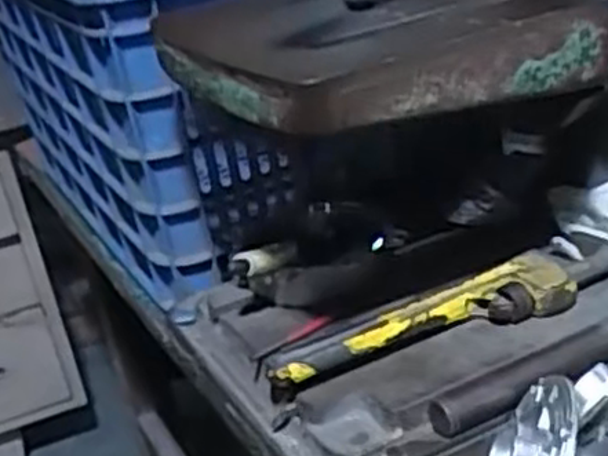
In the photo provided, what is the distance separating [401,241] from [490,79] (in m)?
0.267

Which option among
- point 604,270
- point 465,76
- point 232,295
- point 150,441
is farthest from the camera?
point 150,441

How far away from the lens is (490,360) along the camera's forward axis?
630 mm

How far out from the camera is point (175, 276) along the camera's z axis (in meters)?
0.891

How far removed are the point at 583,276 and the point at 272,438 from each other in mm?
266

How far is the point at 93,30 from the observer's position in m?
0.796

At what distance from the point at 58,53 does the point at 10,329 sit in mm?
855

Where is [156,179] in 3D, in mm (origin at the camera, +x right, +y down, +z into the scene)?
(-132, -43, 850)

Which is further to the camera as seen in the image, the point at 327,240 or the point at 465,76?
the point at 327,240

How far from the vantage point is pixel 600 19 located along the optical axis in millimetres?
581

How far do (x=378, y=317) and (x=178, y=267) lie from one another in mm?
269

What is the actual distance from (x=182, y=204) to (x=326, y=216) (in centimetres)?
13.2

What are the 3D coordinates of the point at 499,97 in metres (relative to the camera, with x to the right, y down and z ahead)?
(0.122, -0.081, 0.573)

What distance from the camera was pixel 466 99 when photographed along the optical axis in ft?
1.853

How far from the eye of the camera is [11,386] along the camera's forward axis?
1745 mm

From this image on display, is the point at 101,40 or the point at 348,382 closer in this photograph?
the point at 348,382

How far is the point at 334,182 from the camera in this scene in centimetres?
90.6

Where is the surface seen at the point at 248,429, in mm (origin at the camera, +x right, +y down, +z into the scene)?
(-40, 147, 670)

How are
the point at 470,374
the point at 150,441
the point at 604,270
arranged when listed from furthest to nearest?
the point at 150,441, the point at 604,270, the point at 470,374

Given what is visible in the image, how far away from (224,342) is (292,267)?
9.9cm

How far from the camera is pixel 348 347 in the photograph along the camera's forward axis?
26.03 inches

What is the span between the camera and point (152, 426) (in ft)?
4.967
